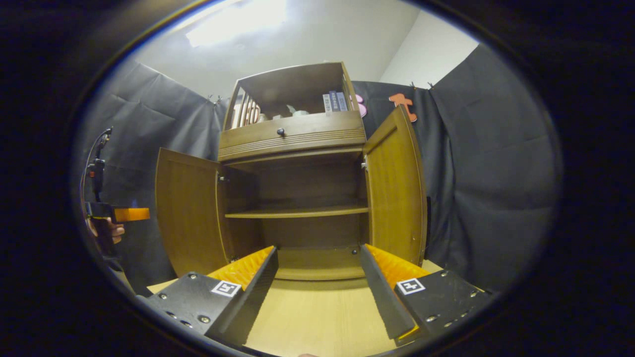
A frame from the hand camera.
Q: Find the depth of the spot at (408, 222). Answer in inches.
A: around 9.6 inches
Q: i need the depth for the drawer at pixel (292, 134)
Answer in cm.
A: around 54.1 centimetres
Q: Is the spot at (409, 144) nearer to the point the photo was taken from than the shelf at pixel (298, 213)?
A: yes
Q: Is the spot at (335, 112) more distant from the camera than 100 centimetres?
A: no
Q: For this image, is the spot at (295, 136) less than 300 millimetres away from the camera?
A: no
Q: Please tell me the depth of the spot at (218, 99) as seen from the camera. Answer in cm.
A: around 110.0 centimetres
